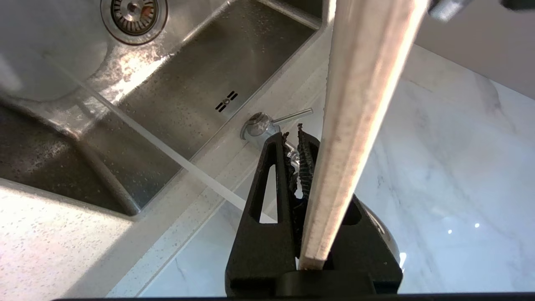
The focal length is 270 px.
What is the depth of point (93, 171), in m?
0.461
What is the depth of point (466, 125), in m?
0.551
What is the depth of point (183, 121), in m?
0.504
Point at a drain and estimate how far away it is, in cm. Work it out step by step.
Pixel: (134, 18)
Endpoints: (103, 22), (164, 22)
Size in the image = 164 - 103 = 61 px
Actual size ≈ 10.2 cm
Distance from the camera = focal length * actual size / size in the image = 270 * 10.2 / 61 = 45.1 cm
